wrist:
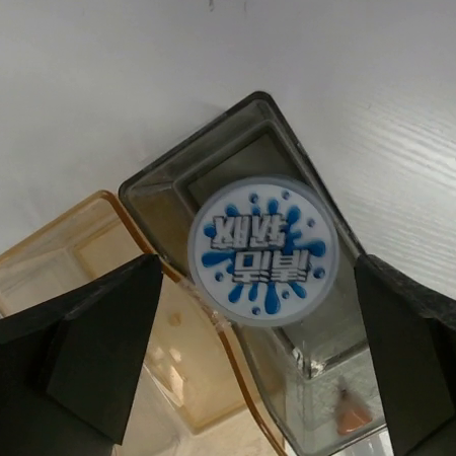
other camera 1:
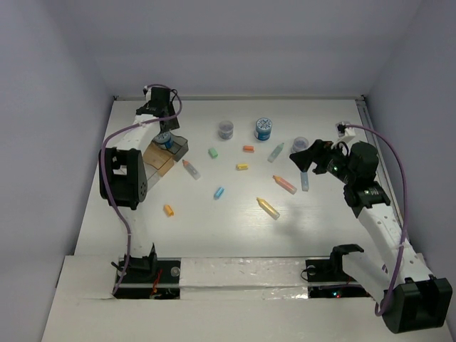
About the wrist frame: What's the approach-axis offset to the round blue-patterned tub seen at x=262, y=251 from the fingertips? Approximately 1.1 cm
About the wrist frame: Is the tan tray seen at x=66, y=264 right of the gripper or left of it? Left
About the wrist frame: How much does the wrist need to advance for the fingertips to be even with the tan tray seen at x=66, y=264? Approximately 4.6 cm
